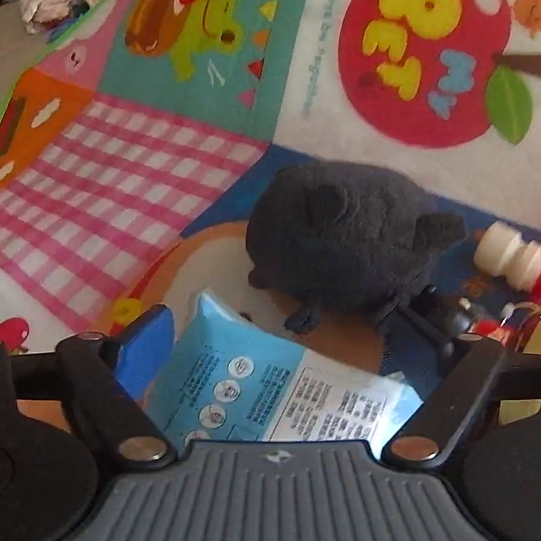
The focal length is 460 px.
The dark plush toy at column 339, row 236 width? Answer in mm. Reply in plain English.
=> The real width of the dark plush toy at column 339, row 236 is roughly 77mm.
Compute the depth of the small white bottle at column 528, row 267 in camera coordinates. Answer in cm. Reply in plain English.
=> From the lens, the small white bottle at column 528, row 267 is about 20.4cm away.
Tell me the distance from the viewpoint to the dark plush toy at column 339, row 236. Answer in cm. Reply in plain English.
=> The z-distance from the camera to the dark plush toy at column 339, row 236 is 18.2cm.
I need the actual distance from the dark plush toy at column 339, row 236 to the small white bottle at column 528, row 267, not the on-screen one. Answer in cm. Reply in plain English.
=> Taking depth into account, the dark plush toy at column 339, row 236 and the small white bottle at column 528, row 267 are 10.4cm apart.
